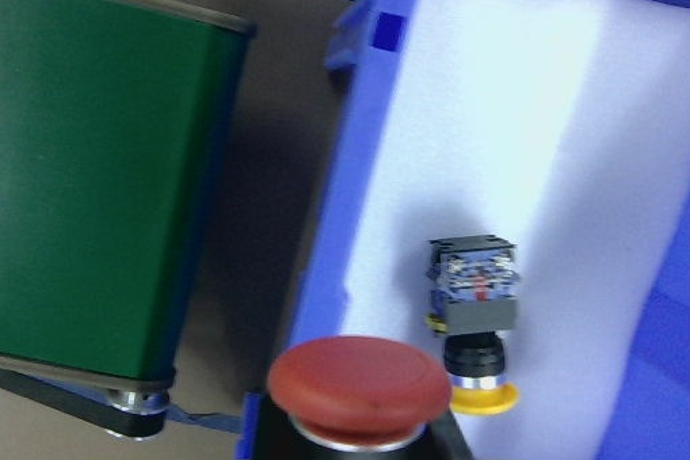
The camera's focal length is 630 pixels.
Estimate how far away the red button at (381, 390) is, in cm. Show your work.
Actual span ~ 4.1 cm
Endpoints: (269, 390), (449, 390)
Span in pixels = 449 - 269 = 180 px
Depth = focal length * actual span / span in pixels = 630 * 4.1 / 180 = 14.3 cm
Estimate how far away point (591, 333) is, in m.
0.323
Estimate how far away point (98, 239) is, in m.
0.252
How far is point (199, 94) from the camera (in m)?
0.244
